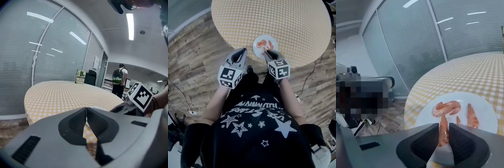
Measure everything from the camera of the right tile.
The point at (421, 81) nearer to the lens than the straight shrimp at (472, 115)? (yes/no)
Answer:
no
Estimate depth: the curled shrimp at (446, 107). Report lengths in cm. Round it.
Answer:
Measured from the camera, the curled shrimp at (446, 107) is 13 cm away.
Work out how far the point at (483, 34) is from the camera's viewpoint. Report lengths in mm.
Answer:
The z-distance from the camera to the point at (483, 34) is 476 mm.
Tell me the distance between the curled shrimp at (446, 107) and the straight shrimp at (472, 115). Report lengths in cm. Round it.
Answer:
As the crow flies, the curled shrimp at (446, 107) to the straight shrimp at (472, 115) is 6 cm.
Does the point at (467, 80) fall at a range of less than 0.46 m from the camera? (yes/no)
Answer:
yes
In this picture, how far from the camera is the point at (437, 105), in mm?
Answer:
Along the camera's viewing axis, the point at (437, 105) is 156 mm out.
